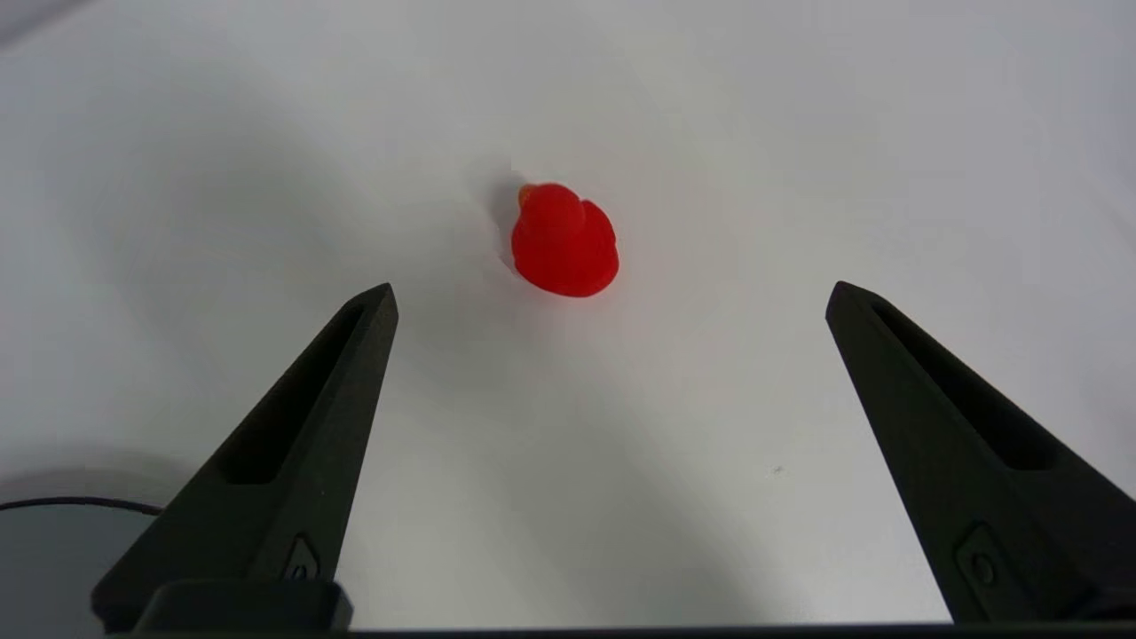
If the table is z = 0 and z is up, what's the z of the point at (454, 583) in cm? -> 0.0 cm
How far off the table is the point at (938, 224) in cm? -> 0.0 cm
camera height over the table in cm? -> 25.8 cm
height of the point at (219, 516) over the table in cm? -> 18.2 cm
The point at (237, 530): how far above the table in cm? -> 18.4 cm
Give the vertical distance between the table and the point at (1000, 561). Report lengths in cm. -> 18.4 cm
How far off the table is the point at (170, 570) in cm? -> 18.7 cm
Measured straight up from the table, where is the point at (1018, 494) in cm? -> 18.9 cm
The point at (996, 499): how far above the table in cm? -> 18.5 cm
